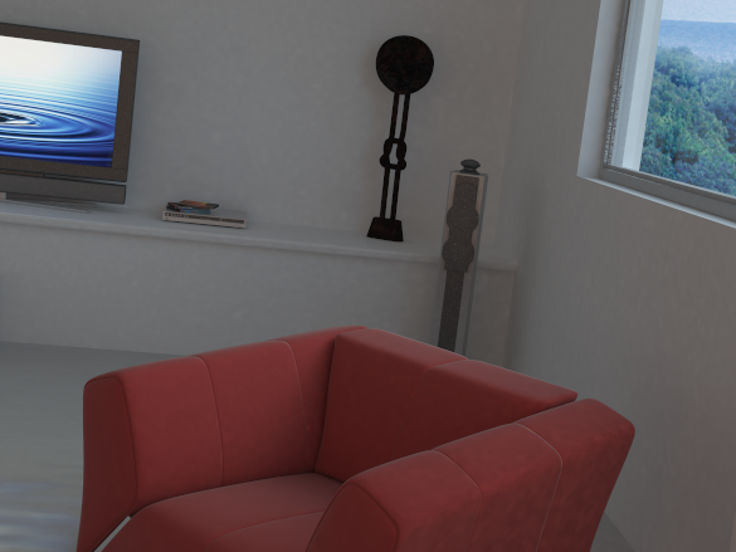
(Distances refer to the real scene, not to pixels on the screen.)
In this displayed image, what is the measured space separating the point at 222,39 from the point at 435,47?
1.19m

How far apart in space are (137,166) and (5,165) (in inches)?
26.8

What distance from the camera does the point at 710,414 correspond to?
3351mm

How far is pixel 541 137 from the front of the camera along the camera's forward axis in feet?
18.5

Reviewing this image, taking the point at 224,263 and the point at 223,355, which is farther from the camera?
the point at 224,263

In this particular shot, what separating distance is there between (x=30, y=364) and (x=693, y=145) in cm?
323

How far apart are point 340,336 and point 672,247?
1214 millimetres

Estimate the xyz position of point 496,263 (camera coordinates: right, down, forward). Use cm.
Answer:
(68, -7, 588)

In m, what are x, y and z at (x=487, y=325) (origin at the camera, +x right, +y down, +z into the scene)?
(0.64, 0.26, 5.99)

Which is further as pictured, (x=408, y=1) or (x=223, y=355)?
(x=408, y=1)

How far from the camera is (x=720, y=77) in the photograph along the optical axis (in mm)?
3788

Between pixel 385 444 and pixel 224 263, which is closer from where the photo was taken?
pixel 385 444

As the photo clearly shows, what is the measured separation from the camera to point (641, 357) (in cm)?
397

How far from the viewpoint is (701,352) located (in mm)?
3451

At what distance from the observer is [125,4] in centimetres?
609

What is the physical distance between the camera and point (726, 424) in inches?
127

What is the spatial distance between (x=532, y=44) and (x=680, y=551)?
330cm

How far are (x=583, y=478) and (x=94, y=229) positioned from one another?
3.52 meters

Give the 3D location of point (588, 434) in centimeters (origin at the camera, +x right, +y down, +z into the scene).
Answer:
(55, 40, 278)

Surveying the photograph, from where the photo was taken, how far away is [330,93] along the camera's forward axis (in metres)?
6.28

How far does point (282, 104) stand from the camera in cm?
626

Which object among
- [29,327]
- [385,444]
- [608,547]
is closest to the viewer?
[385,444]

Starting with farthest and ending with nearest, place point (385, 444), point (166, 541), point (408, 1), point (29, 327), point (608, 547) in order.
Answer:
point (408, 1) → point (29, 327) → point (608, 547) → point (385, 444) → point (166, 541)
